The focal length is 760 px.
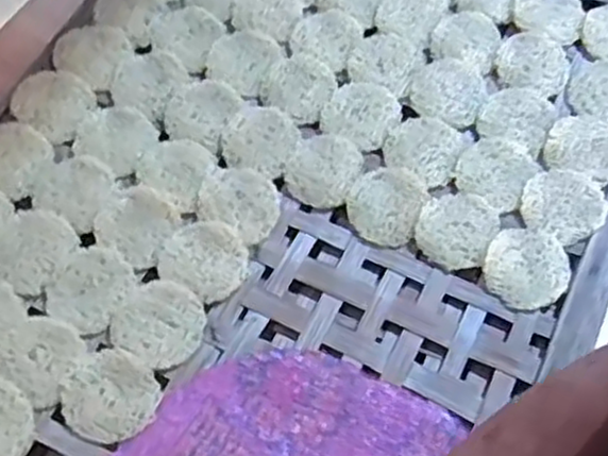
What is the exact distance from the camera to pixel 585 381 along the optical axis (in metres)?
0.44

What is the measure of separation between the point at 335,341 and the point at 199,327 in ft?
0.40

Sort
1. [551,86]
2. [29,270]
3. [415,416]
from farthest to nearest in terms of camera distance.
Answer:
[551,86]
[29,270]
[415,416]

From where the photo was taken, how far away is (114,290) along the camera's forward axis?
0.69 metres

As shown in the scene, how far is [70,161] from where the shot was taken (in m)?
0.74

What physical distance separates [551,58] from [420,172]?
190 millimetres

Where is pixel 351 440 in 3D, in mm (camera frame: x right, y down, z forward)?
(39, 175, 624)

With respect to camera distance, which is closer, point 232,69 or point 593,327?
point 593,327

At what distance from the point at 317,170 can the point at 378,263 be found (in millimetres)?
109

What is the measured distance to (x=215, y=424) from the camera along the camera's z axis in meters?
0.64

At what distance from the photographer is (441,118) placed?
29.91 inches

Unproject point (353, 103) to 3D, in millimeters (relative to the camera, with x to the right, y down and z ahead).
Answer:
(50, -125, 769)

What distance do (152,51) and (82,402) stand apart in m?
0.37

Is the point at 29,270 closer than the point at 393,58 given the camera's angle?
Yes

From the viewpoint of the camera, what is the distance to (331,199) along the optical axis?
72.7cm

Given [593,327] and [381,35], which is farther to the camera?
[381,35]

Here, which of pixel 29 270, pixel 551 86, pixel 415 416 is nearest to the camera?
pixel 415 416

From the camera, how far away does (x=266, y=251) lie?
712mm

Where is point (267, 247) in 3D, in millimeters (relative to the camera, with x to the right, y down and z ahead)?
(-34, 18, 713)

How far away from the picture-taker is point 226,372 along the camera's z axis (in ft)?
2.16

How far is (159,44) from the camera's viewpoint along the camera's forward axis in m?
0.81

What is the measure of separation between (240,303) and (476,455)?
0.29 metres

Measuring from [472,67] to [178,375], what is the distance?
0.42m
